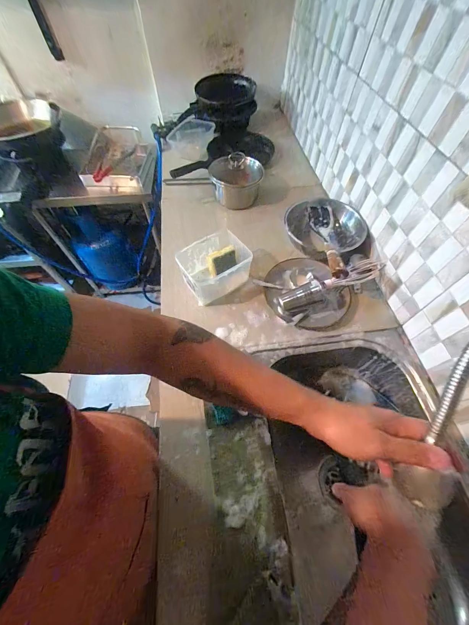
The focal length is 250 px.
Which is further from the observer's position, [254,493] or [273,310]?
[273,310]

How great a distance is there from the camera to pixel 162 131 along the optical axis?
106.1cm

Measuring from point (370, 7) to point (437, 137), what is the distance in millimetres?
398

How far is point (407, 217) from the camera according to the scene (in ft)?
1.823

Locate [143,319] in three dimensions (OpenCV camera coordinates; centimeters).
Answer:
(-10.8, 0.9, 29.9)

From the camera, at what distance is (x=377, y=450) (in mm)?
263

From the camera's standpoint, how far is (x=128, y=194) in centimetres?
106.4

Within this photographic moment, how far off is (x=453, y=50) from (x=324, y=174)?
1.514 ft

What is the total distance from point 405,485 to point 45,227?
1.526 m

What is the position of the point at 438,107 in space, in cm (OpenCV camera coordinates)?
(37.8, -38.0, 46.5)

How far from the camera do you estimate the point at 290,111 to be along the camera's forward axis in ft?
3.749

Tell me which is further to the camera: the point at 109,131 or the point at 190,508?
the point at 109,131

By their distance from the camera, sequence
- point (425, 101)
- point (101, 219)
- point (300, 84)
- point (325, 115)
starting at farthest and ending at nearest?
point (101, 219)
point (300, 84)
point (325, 115)
point (425, 101)

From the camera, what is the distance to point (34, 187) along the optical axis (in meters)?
1.056

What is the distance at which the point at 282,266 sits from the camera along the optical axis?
2.330 ft

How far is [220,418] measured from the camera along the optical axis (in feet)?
1.678

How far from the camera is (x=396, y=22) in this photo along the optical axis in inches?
20.75

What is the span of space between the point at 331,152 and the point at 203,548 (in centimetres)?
104.8

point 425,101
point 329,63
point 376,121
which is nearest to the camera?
point 425,101

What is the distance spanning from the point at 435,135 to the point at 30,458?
2.506 feet

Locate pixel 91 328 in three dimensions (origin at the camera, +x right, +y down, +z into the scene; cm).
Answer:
(-15.5, 1.7, 27.3)

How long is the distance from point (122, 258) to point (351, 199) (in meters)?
1.159

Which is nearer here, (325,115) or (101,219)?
(325,115)
